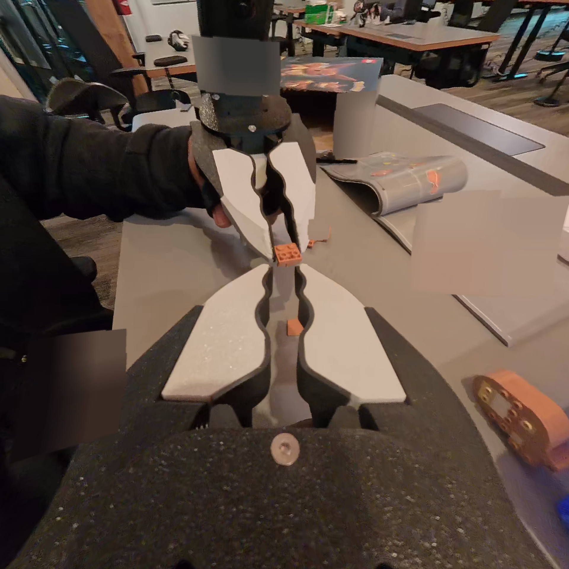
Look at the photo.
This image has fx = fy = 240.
**Question:** From where the camera is, is pixel column 529, row 115 the more distant one compared to pixel column 244, row 262? Format: JSON
**Answer:** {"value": true}

**Question:** In this image, is pixel column 176, row 377 over 0.1 m away from the camera? Format: JSON
**Answer:** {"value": false}

**Question:** Depth to pixel column 551, row 423, please. [m] Format: JSON
**Answer:** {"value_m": 0.136}

**Question:** Check if pixel column 185, row 82 is closer to camera than pixel column 37, row 113. Format: JSON
**Answer:** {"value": false}

**Question:** How far off is pixel column 549, row 59 from whoever took this picture (m)? Format: JSON
**Answer:** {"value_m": 3.652}

